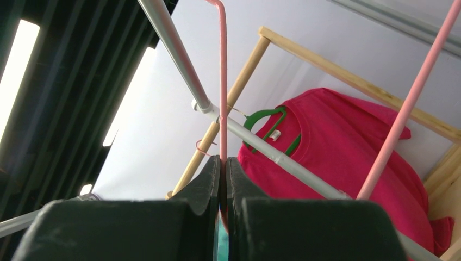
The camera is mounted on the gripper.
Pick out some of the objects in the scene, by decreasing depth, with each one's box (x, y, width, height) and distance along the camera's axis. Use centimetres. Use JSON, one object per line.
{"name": "green clothes hanger", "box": [244, 106, 57, 50], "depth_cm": 58.7}
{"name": "wooden frame", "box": [166, 27, 295, 234], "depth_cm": 55.8}
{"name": "red shirt", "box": [238, 88, 215, 166], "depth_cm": 55.0}

